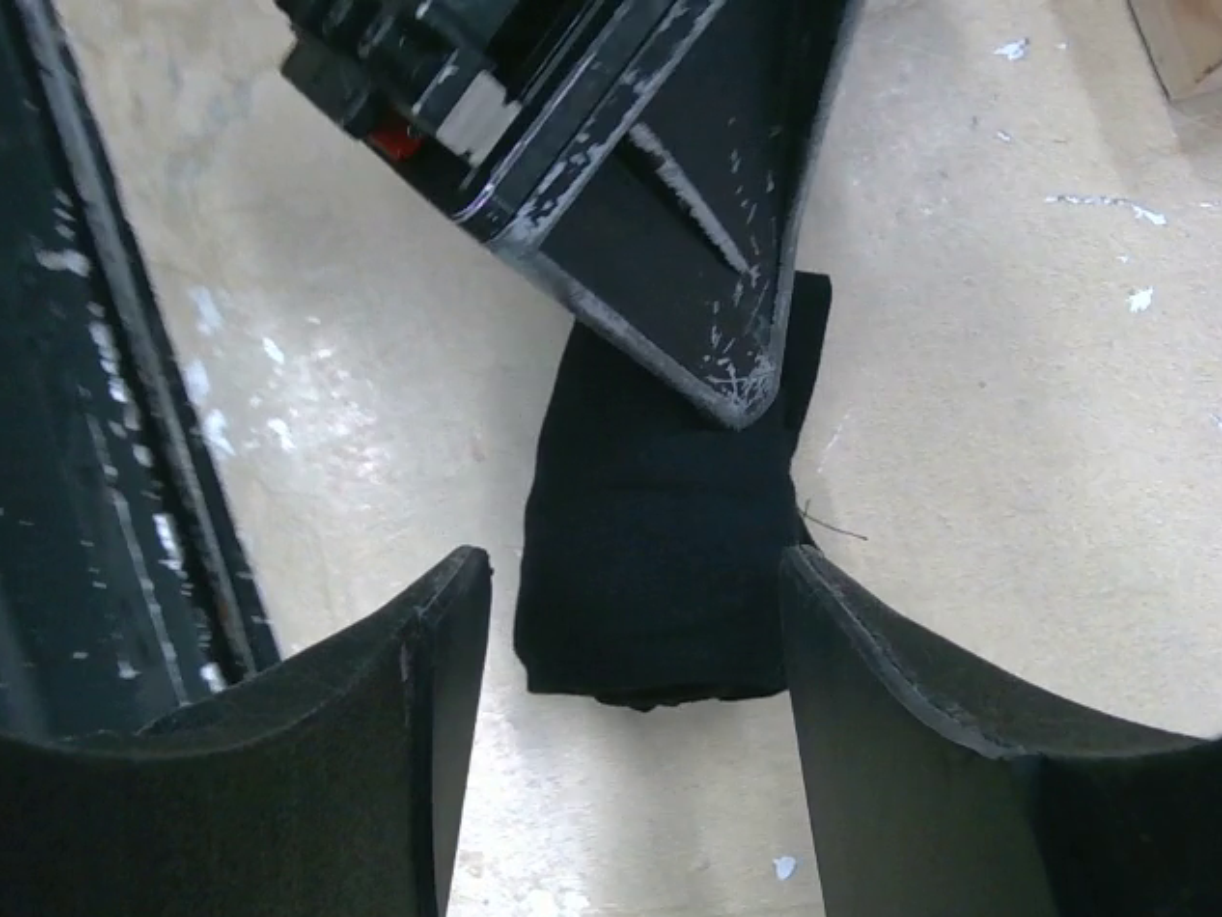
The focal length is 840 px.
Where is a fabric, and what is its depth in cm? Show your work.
Pixel: (666, 522)
Edges: (535, 472), (794, 498)
Apparent span = sqrt((794 - 535)**2 + (498 - 472)**2) = 260 px
Physical span ~ 5.3 cm
Depth = focal length * physical span / apparent span = 840 * 5.3 / 260 = 17.1 cm
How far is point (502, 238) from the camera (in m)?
0.104
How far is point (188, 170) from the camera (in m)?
0.212
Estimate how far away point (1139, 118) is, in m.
0.209
